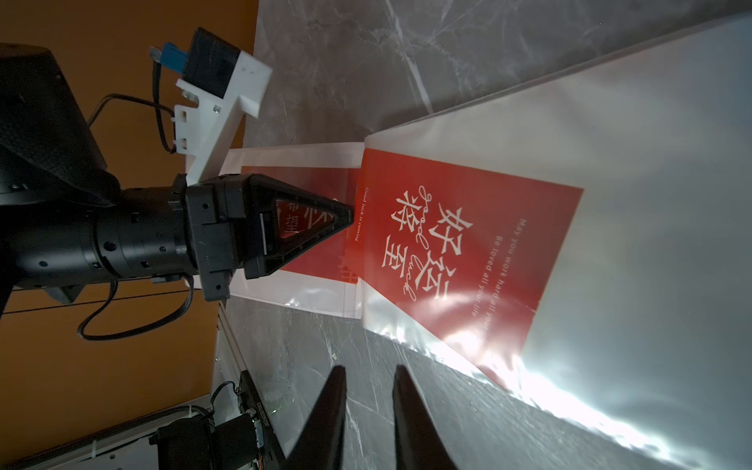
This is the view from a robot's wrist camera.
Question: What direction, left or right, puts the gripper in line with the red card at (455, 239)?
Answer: right

